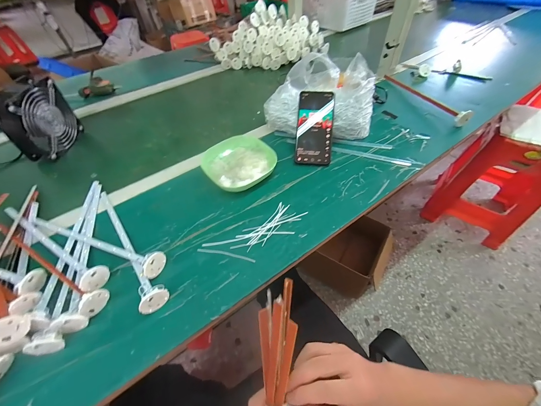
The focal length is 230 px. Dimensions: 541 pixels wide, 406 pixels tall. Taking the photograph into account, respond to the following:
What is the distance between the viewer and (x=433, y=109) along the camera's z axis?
61.4 centimetres

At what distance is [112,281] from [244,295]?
21.1 centimetres

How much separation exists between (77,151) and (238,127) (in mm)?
426

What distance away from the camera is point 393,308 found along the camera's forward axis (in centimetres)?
100.9

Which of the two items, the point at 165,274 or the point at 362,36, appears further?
the point at 362,36

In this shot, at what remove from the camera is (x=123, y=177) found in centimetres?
51.6

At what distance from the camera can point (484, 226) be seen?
1.12 metres

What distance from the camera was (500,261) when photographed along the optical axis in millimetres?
1124

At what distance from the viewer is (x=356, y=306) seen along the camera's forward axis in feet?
3.36

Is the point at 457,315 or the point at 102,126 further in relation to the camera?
the point at 457,315

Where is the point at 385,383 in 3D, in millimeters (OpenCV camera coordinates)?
(132, 208, 268)

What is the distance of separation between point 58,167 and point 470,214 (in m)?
1.62

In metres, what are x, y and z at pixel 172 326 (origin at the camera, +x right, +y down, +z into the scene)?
(-0.135, 0.170, 0.321)

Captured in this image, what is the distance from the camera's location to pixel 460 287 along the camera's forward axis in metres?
1.06

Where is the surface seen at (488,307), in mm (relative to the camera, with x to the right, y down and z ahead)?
(928, 445, 991)

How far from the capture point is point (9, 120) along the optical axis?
19.24 inches

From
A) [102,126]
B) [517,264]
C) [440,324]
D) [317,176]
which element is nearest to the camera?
[317,176]

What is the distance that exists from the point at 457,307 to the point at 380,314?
1.100ft

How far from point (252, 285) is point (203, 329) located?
0.289 feet

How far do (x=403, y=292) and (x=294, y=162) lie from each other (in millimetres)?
908

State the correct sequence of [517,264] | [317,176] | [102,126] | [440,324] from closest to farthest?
1. [317,176]
2. [102,126]
3. [440,324]
4. [517,264]

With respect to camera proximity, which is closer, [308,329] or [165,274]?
[165,274]

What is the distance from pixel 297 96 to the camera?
0.53 m
